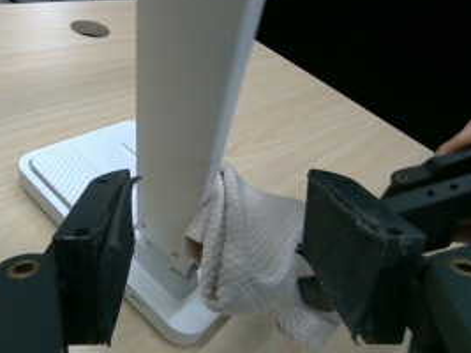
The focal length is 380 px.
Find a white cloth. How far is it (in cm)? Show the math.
Position in the image: (247, 225)
Endpoints: (245, 312), (301, 202)
Span in pixels = √((301 − 245)² + (312 − 202)²) = 123 px
Real span ≈ 5.4 cm
Depth = focal length × real span / span in pixels = 380 × 5.4 / 123 = 16.7 cm
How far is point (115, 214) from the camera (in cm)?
8.7
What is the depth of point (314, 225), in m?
0.097
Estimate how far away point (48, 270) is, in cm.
6.5
